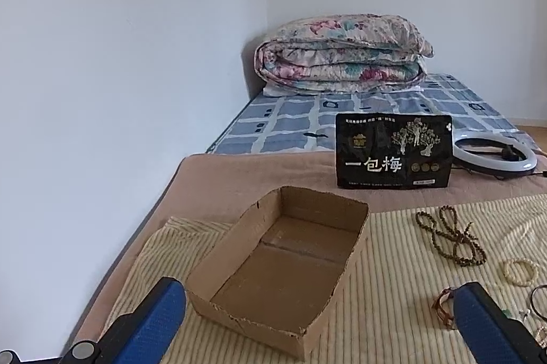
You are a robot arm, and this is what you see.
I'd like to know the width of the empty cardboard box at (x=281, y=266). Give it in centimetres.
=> 17 cm.
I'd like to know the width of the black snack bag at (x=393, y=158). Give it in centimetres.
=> 15 cm.
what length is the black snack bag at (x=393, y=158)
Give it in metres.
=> 0.24 m.
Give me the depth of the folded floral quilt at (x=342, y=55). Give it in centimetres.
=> 125 cm.
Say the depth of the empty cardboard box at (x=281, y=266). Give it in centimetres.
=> 47 cm.
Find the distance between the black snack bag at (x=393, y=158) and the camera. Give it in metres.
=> 0.63 m.
